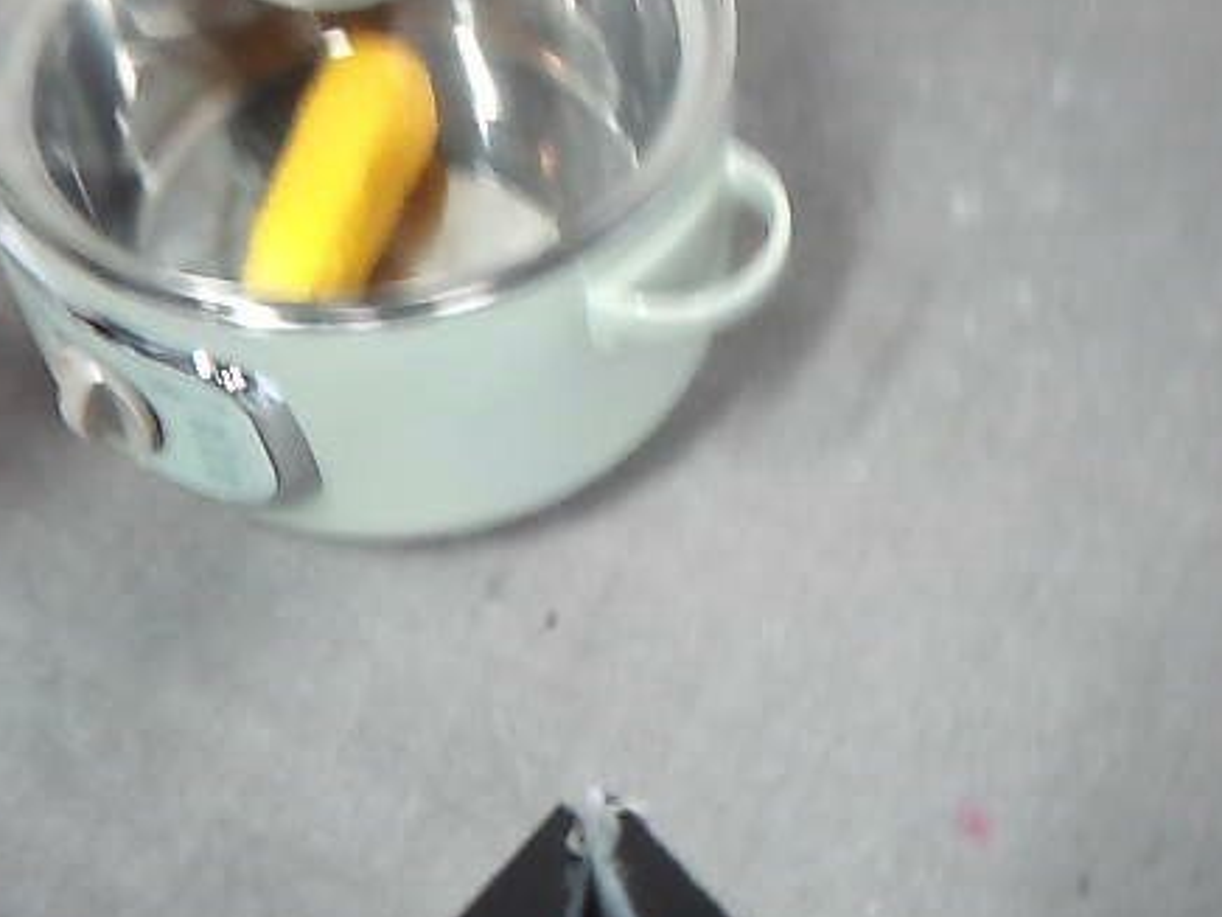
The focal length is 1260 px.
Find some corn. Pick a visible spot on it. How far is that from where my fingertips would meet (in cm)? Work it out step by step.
Where the fingertips would meet: at (604, 834), depth: about 13.4 cm
Corn: at (354, 152), depth: about 43.0 cm
Forward = object depth - fingertip depth = 43.0 - 13.4 = 29.6 cm
Right of the fingertips: about -8.5 cm
Down from the fingertips: about -17.5 cm
Straight-line distance = sqrt(forward^2 + right^2 + down^2) = sqrt(29.6^2 + (-8.5)^2 + (-17.5)^2) = 35.4 cm
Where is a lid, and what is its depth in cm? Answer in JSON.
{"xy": [130, 63], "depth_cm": 44.4}
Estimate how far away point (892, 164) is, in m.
0.549
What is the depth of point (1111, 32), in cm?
58.2
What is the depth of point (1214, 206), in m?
0.534
